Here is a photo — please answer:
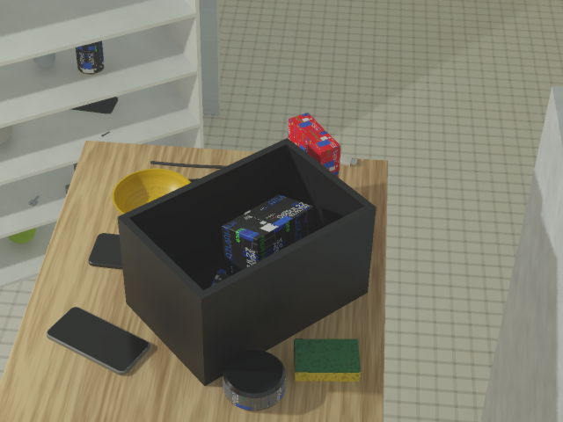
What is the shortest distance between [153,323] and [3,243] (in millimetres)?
1543

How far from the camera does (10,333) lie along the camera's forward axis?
2805mm

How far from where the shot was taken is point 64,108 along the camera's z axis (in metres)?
2.681

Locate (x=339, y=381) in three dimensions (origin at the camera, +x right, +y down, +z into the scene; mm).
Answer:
(81, 235, 1554)

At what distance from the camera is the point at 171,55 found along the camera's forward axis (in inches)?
112.36

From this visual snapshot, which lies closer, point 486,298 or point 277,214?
point 277,214

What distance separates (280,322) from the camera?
1.580 meters

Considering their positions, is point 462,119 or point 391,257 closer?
point 391,257

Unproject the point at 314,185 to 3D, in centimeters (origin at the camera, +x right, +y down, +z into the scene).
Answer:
(4.9, -3.7, 166.5)

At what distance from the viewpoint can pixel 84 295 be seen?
65.83 inches

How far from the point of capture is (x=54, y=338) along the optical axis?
1.597 m

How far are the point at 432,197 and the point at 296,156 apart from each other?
161.9 centimetres

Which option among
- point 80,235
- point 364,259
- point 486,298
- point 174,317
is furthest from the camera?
point 486,298

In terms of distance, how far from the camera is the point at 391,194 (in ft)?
10.634

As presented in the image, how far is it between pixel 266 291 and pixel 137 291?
0.672 feet

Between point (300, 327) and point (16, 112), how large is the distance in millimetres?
1292

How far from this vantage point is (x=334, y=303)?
1.646 meters
